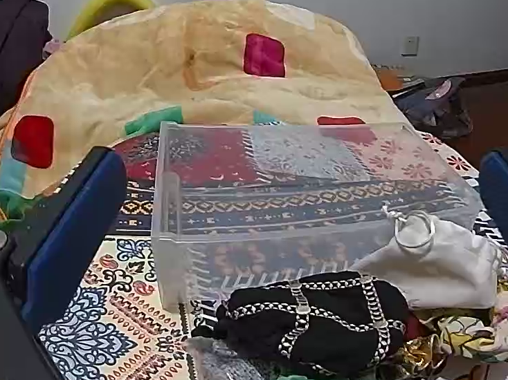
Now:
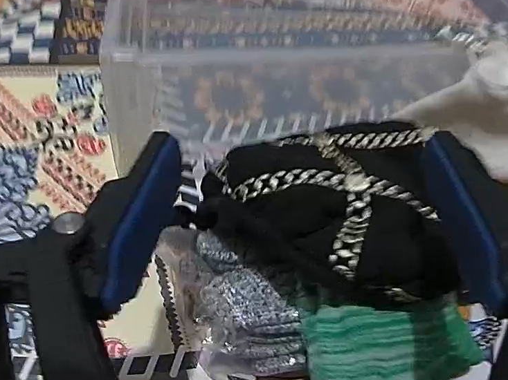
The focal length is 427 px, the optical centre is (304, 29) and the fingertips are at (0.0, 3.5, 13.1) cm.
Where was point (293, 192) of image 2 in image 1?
[263, 314]
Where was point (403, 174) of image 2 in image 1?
[344, 304]
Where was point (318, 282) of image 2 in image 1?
[276, 362]
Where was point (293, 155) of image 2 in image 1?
[270, 294]
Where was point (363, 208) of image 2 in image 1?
[304, 323]
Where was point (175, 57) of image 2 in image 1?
[201, 238]
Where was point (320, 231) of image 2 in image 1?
[274, 334]
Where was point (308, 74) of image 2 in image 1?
[298, 241]
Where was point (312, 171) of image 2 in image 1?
[276, 303]
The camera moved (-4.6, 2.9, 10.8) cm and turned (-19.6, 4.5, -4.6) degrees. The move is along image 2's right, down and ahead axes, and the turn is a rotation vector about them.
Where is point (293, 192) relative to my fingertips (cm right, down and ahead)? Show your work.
In image 1: (263, 314)
Lens distortion: too large to triangulate
Depth by eye ≈ 13.0 cm
Right of the camera ≈ -0.3 cm
Down from the camera ≈ 5.2 cm
From the fingertips = (right, down, depth) - fingertips = (-0.3, 5.2, 13.0) - (0.0, 3.5, 13.1) = (-0.3, 1.7, -0.1) cm
Would closing now pinch that exact spot? maybe
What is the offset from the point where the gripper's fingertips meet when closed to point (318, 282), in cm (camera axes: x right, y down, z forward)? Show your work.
In image 1: (276, 362)
Lens distortion: too large to triangulate
Depth by eye ≈ 11.4 cm
Right of the camera ≈ 0.4 cm
Down from the camera ≈ 7.8 cm
From the fingertips = (right, down, depth) - fingertips = (0.4, 7.8, 11.4) - (0.0, 3.5, 13.1) = (0.4, 4.3, -1.7) cm
Would closing now pinch that exact spot? no
